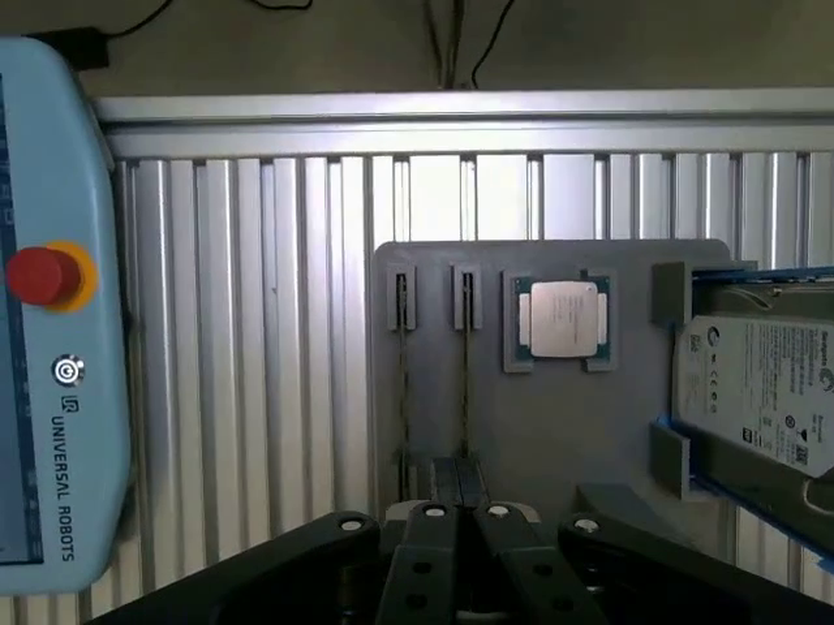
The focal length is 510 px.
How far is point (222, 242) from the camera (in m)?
0.306
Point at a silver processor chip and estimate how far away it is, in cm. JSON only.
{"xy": [564, 320], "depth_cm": 28.6}
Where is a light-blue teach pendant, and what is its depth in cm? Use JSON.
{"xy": [52, 326], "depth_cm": 26.6}
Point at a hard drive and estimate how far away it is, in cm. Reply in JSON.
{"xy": [761, 404], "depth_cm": 22.0}
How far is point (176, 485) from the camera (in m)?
0.311
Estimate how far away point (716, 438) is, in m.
0.254
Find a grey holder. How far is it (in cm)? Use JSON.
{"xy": [547, 431], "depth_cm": 30.1}
